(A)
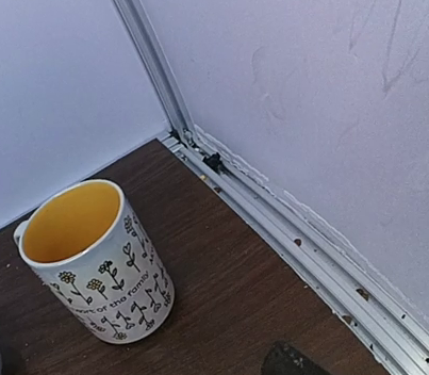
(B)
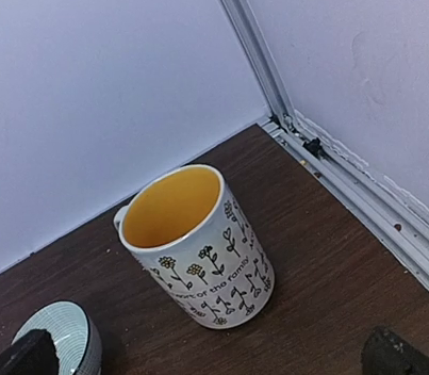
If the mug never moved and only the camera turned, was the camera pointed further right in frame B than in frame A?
no

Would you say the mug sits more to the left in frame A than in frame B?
yes

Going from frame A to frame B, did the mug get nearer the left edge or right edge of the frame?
right edge

